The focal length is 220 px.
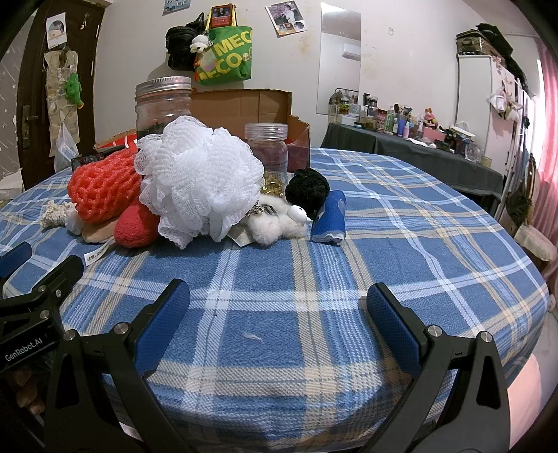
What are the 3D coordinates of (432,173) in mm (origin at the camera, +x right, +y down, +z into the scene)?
(743, -235, 816)

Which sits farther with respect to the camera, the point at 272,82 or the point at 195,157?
the point at 272,82

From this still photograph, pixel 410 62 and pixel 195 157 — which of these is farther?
pixel 410 62

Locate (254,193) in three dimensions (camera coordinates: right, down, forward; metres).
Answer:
(-0.015, -0.019, 0.138)

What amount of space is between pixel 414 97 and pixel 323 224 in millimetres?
1758

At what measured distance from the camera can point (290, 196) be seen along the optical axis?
0.184 m

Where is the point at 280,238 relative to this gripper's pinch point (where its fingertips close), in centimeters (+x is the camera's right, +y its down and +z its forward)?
(0.2, -2.4, 3.0)

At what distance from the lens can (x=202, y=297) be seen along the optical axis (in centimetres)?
10.6

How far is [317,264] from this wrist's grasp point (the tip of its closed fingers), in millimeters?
27

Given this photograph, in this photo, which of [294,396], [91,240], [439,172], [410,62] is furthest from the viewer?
[410,62]

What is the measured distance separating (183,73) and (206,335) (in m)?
1.554

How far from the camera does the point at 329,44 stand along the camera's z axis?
1040mm

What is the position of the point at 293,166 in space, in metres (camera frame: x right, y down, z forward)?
(0.022, -0.078, 0.296)

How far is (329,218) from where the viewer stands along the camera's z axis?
0.542ft

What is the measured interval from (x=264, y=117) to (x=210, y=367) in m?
0.523

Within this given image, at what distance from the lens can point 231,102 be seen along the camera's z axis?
1.514 feet

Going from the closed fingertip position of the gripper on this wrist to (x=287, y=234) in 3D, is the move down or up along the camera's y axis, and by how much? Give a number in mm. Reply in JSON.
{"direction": "up", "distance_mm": 28}

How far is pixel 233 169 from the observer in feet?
0.409

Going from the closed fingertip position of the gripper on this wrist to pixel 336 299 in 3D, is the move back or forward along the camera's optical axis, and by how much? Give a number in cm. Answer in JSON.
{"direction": "back", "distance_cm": 2.0}

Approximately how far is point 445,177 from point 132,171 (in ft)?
3.947

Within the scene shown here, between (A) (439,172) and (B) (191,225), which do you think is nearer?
(B) (191,225)

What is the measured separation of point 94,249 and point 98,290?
54 mm

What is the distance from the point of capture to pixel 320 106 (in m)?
1.269

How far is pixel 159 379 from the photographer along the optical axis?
6.1 cm

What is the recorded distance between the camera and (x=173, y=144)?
11.4cm

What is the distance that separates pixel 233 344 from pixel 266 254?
7.0 centimetres

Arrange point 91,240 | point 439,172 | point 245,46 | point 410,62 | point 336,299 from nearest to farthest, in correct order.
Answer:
1. point 336,299
2. point 91,240
3. point 439,172
4. point 245,46
5. point 410,62
